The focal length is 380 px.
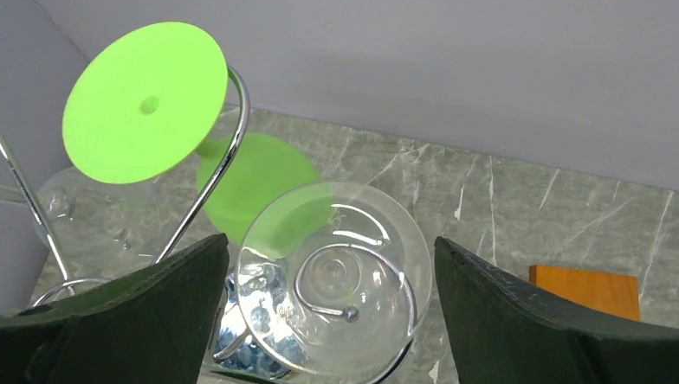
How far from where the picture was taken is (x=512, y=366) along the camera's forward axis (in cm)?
7.9

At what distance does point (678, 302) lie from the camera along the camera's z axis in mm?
445

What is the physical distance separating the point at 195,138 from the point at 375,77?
1.004ft

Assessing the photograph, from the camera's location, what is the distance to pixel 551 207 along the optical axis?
0.48 meters

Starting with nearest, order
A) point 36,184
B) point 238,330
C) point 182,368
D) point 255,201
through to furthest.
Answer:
point 182,368
point 255,201
point 238,330
point 36,184

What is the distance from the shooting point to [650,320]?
440mm

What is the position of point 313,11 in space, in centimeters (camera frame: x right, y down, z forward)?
(-2.4, -16.6, 34.7)

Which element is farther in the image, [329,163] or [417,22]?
[329,163]

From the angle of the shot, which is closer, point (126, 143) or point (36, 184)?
point (126, 143)

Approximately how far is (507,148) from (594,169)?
11.9 centimetres

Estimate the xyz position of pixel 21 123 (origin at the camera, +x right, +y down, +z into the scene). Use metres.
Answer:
(-0.377, -0.082, 0.446)

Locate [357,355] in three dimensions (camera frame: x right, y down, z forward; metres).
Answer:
(0.006, 0.056, 0.127)

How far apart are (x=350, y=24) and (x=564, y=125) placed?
10.36 inches

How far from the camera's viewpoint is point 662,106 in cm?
35.3

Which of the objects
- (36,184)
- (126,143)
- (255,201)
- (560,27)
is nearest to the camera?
(126,143)

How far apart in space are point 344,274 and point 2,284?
0.53 m

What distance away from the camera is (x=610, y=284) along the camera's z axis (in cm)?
43.3

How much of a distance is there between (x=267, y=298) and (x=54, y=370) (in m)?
0.08

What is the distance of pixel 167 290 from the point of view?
3.90 inches

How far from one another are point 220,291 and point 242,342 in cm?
31.8

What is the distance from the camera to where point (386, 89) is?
42.8cm

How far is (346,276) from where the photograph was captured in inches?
5.29

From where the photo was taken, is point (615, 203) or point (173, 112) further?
point (615, 203)
